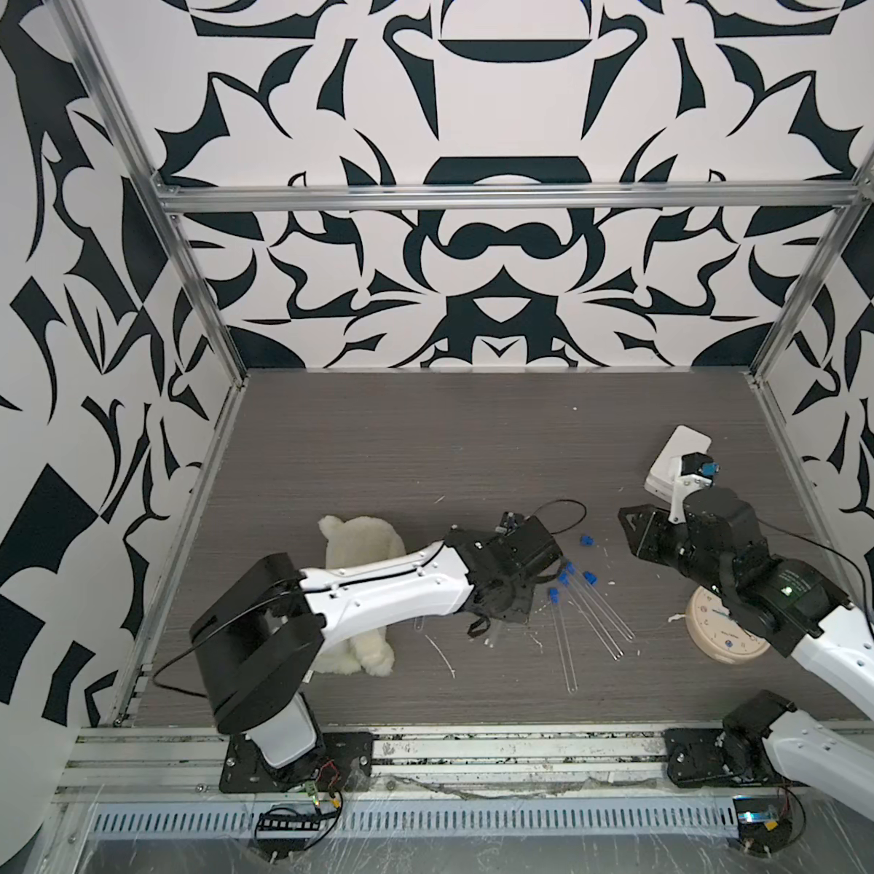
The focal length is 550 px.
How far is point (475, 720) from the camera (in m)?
0.79
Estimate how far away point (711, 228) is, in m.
1.02
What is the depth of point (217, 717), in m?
0.44
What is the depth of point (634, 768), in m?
0.76
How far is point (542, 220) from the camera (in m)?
1.01
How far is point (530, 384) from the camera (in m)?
1.27
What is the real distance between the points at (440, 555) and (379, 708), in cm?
38.1
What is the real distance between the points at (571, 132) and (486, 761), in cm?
95.1
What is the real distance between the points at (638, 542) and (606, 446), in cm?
42.3
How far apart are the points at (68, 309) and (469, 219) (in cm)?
63.7
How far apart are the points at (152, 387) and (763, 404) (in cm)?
123.4
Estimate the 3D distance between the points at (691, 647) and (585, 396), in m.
0.57
